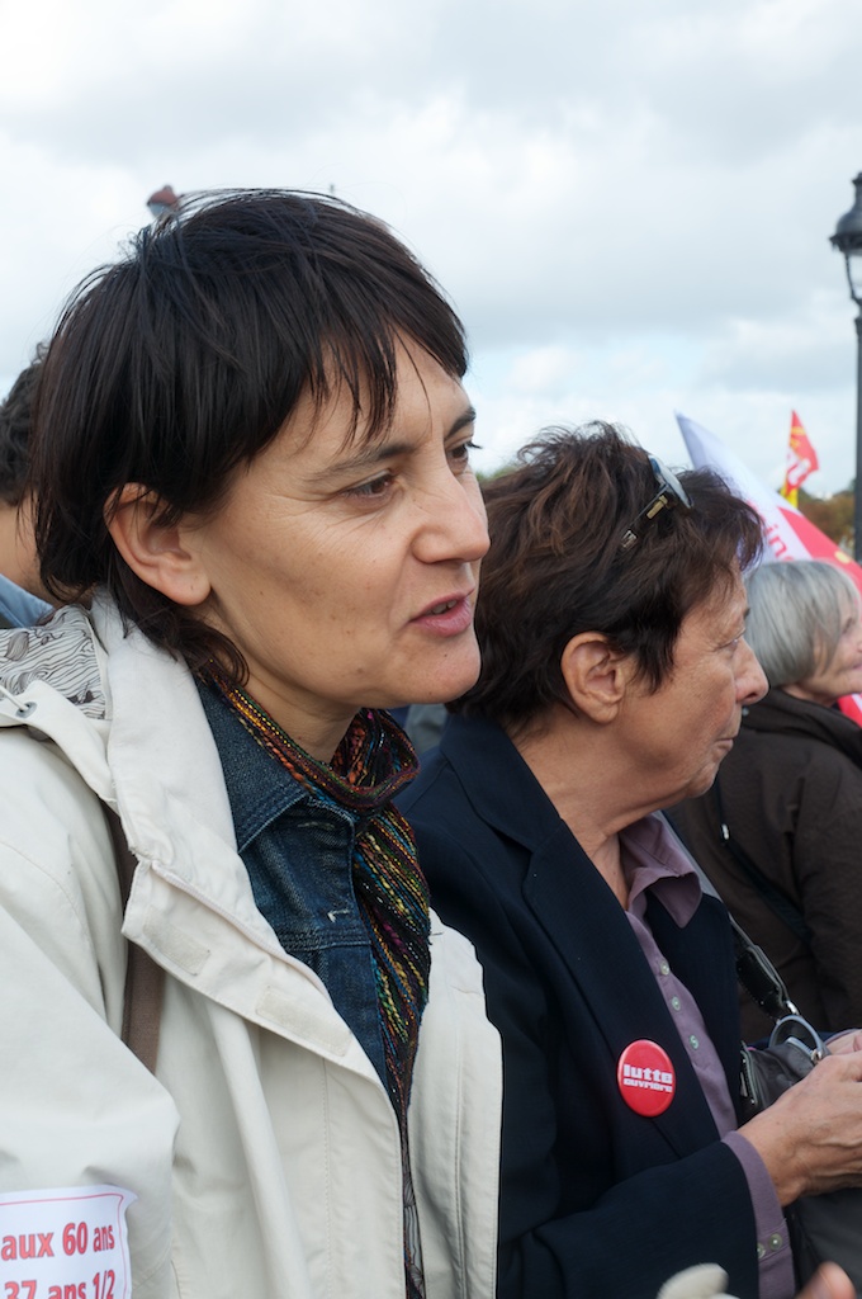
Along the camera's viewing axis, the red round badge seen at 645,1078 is 1.28 metres out.
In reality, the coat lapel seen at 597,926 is 0.10 metres wide.
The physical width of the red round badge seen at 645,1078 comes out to 0.05 metres.
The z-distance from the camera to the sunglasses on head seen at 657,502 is 1.44 metres.
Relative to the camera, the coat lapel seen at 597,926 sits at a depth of 1.33 metres.
